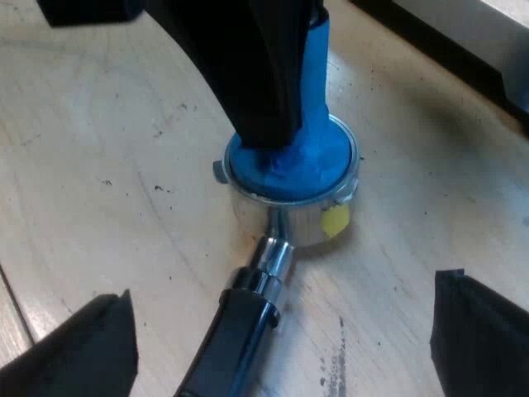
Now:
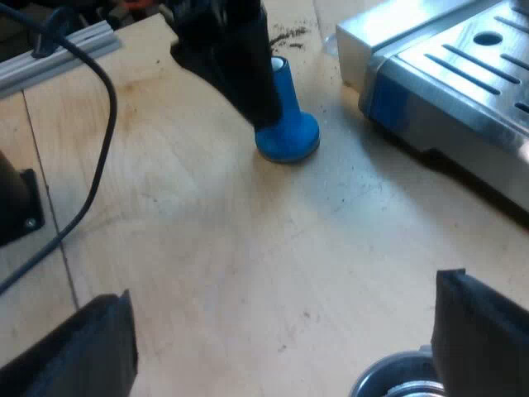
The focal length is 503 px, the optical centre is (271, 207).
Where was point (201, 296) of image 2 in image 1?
[71, 94]
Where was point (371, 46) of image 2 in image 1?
out of view
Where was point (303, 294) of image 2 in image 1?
[181, 88]
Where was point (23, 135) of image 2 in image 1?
out of view
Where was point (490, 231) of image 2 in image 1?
[359, 29]
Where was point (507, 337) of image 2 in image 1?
on the gripper
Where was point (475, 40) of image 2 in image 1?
out of view
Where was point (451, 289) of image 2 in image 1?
on the gripper
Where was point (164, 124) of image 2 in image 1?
out of view
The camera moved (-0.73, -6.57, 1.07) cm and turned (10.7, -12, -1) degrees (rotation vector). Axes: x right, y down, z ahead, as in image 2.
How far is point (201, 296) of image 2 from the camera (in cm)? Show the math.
Same point in image 1: (71, 94)
Lens distortion: small
Without the rotation = (71, 94) rotated by (-10.7, 12, 1) degrees = (190, 191)
Disparity in y = 191 - 296 = -105 px
Pixels from centre = 191 - 207 = -16 px
Depth = (focal length * move down - pixels from centre * move ahead) / disparity = (503 * (-6.57) - (-16) * 1.07) / (-105) = (-3304.71 - (-17.12)) / (-105) = -3287.59 / (-105) = 31.3 cm
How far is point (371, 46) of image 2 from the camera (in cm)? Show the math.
Same point in image 1: out of view, so can't triangulate
Estimated depth ≈ 37.6 cm
